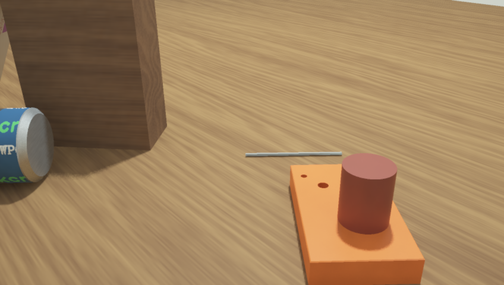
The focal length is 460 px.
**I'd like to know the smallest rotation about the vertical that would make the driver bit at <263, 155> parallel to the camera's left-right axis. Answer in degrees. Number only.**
1

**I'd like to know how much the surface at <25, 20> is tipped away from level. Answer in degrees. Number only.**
90

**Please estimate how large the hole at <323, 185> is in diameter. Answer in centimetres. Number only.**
0.7

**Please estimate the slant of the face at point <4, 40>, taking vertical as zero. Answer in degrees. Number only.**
27

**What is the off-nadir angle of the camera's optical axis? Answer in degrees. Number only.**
64

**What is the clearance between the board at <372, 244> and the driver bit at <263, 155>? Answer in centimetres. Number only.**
4.1

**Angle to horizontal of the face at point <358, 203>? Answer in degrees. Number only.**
90

